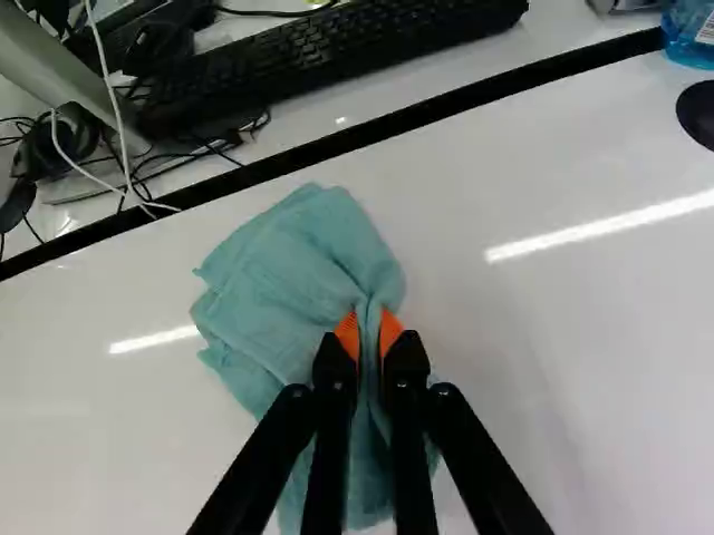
Q1. Range to the point at x=503, y=516?
1: 12.0 centimetres 2: 18.5 centimetres 3: 7.8 centimetres
A1. 3

Q2. What depth does the camera see the point at x=500, y=513 at?
1: 17.1 centimetres 2: 7.9 centimetres
A2. 2

Q3. I want to know how far the point at x=629, y=293 is from the camera.
1: 29.1 centimetres 2: 18.2 centimetres
A3. 2

Q4. What's the camera depth reading for the point at x=88, y=226?
1: 11.1 centimetres 2: 18.9 centimetres 3: 6.6 centimetres 4: 32.0 centimetres
A4. 4

